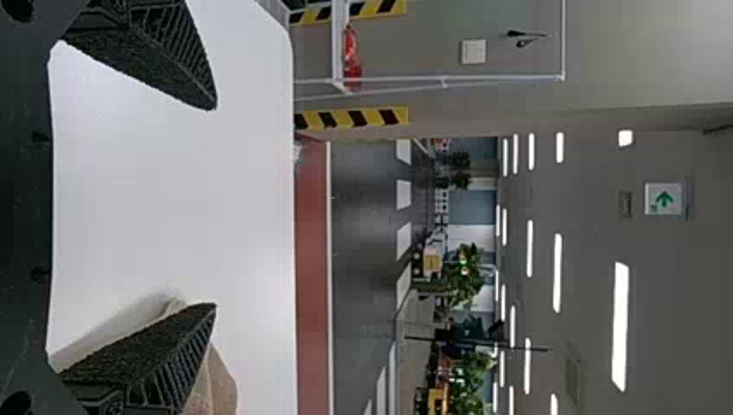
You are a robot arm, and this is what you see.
**Identify whichever of the point at 367,210 and the point at 438,128 lies farther from the camera.**
point at 367,210

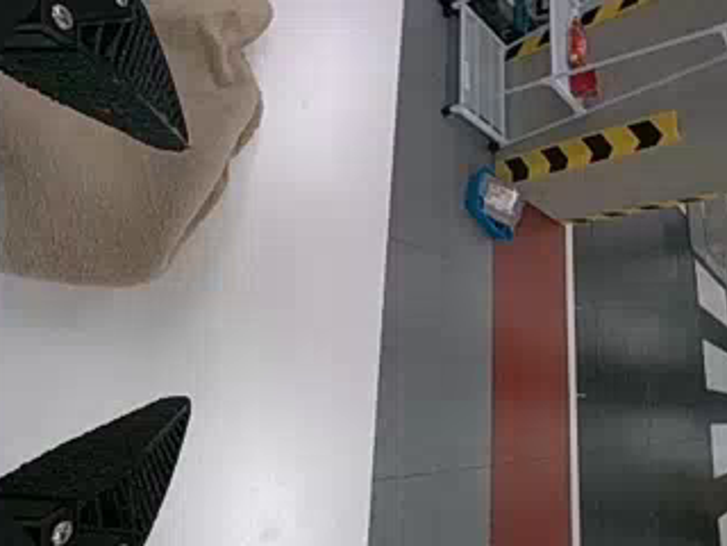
**Identify whichever of the point at 478,87 and the point at 673,469 lies farther from the camera.**
point at 673,469

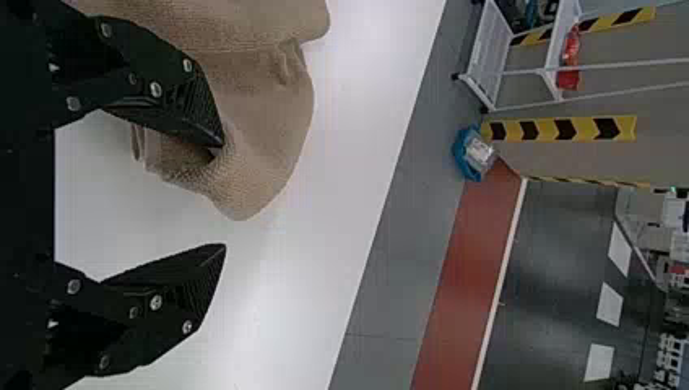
**Identify whichever of the point at 369,358 and the point at 457,202 lies farther from the camera.**
point at 457,202

